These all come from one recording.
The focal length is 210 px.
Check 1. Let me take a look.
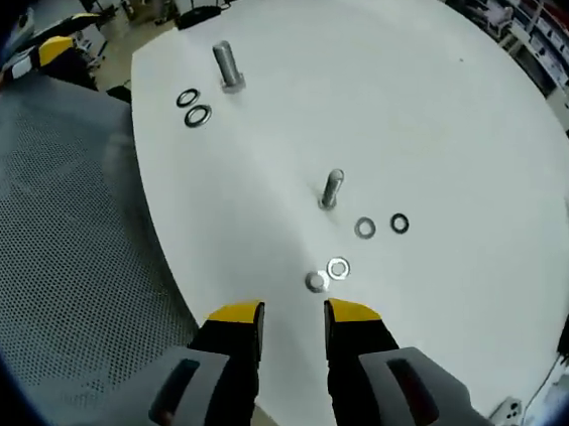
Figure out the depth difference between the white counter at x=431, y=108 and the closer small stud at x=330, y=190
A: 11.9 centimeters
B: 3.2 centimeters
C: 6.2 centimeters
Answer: C: 6.2 centimeters
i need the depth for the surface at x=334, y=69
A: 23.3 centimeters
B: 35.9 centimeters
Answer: A: 23.3 centimeters
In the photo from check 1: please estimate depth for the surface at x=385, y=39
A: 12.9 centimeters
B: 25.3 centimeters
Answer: B: 25.3 centimeters
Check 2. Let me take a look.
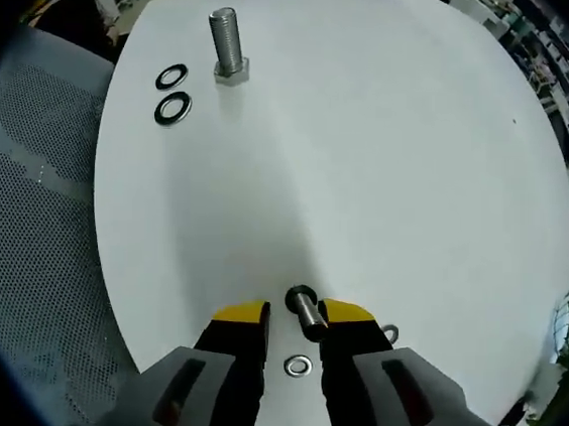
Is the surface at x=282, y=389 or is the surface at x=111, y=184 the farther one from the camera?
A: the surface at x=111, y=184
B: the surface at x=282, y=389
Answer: A: the surface at x=111, y=184
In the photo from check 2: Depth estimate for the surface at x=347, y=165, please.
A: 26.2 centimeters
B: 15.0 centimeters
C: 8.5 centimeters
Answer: B: 15.0 centimeters
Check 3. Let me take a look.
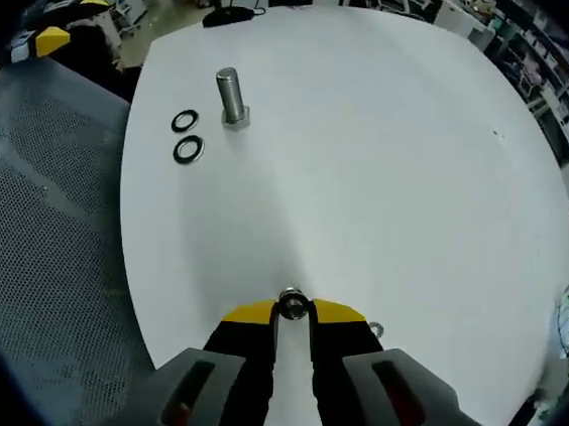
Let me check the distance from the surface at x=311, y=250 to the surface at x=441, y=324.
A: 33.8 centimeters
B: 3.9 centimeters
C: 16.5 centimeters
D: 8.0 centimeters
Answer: C: 16.5 centimeters
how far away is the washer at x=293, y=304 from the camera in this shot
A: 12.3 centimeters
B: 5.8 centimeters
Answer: A: 12.3 centimeters
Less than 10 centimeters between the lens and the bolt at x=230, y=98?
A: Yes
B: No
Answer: B: No
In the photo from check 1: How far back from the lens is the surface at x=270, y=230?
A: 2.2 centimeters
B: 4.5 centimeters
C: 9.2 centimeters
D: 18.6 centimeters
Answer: D: 18.6 centimeters
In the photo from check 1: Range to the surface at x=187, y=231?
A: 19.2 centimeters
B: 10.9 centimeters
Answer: A: 19.2 centimeters
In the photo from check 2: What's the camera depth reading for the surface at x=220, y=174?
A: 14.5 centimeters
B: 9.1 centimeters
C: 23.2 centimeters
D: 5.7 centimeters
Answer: A: 14.5 centimeters
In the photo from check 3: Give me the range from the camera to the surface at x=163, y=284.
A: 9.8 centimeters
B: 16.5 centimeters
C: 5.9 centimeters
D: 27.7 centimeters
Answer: B: 16.5 centimeters
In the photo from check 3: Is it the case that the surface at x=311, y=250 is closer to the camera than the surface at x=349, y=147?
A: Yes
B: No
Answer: A: Yes
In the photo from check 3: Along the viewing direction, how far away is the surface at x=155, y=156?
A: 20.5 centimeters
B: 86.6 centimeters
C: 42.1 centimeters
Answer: A: 20.5 centimeters
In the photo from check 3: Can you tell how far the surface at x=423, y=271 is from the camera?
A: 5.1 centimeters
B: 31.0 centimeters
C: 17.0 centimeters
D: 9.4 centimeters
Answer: C: 17.0 centimeters
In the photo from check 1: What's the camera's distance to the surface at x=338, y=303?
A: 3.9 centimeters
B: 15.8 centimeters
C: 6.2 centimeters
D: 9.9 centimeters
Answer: D: 9.9 centimeters
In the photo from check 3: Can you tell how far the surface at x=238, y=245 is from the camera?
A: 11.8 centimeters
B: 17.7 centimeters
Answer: B: 17.7 centimeters
